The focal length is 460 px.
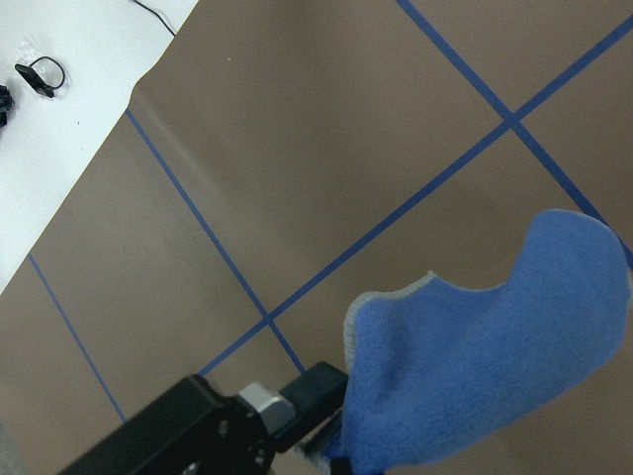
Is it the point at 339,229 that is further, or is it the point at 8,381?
the point at 8,381

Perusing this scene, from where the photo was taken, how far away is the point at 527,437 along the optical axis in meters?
0.50

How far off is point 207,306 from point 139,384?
0.23 metres

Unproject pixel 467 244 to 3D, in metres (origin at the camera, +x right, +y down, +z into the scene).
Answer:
(0.166, 0.010, 0.507)

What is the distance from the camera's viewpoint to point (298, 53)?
1.872ft

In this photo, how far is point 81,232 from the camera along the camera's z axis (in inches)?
32.12

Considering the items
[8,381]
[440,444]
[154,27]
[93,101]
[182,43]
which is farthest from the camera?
[8,381]

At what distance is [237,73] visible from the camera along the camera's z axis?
0.62m

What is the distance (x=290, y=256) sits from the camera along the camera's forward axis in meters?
0.62

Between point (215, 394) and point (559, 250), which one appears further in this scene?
point (559, 250)

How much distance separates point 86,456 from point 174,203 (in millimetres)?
584

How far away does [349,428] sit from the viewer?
182mm

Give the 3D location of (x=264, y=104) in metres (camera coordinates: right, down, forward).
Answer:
(-0.070, -0.174, 0.603)

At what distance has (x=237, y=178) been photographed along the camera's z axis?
64.0 cm

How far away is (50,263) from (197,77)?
491 millimetres

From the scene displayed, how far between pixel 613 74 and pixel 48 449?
1175 mm

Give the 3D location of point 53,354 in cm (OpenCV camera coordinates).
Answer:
(-52.6, 23.7, 91.0)

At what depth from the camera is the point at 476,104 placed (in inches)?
18.99

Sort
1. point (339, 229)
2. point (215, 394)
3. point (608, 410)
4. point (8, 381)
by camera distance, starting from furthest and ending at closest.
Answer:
point (8, 381), point (339, 229), point (608, 410), point (215, 394)

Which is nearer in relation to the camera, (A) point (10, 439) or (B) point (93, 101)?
(B) point (93, 101)

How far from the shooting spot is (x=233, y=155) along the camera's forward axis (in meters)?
0.64

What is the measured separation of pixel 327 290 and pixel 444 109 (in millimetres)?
263

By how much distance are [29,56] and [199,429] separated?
3.592 ft
